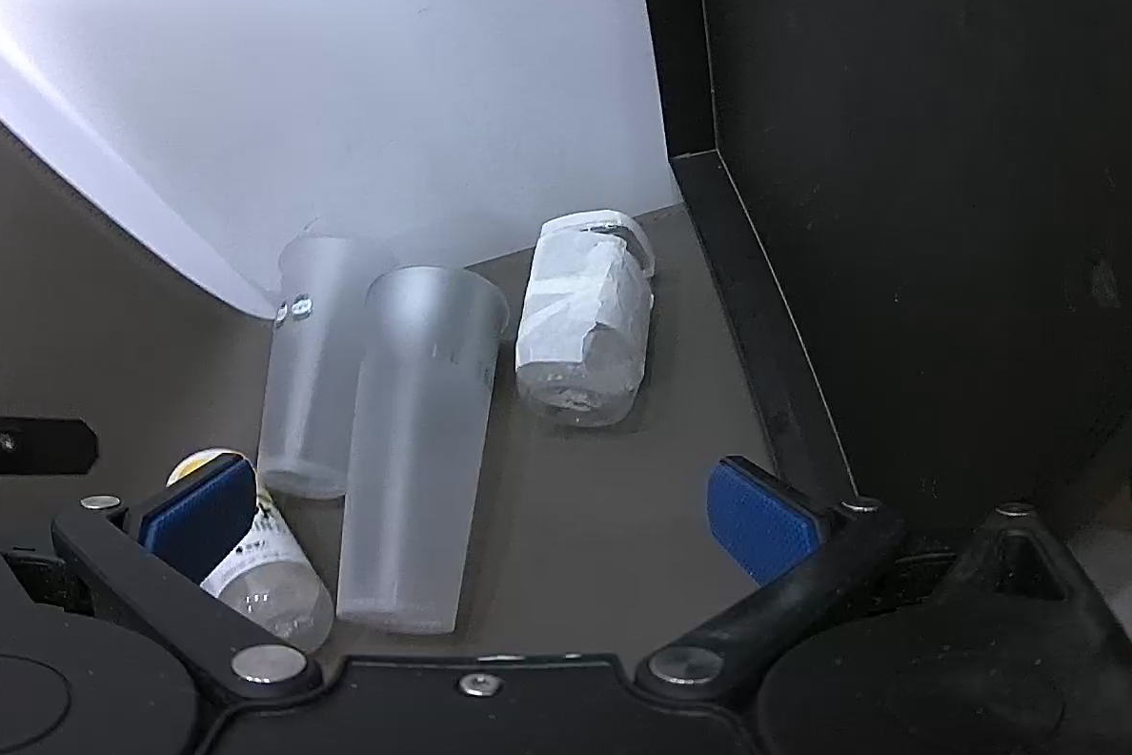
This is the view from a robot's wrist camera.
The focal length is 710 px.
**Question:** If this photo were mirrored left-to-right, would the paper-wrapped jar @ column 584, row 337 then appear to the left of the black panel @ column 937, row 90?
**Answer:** No

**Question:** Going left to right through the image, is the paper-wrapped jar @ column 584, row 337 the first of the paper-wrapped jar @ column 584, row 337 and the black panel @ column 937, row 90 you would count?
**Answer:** Yes

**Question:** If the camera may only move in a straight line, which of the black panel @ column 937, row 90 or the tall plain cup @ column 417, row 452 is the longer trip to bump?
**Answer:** The tall plain cup

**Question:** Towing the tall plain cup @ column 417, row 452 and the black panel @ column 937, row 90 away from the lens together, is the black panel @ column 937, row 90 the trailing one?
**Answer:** Yes

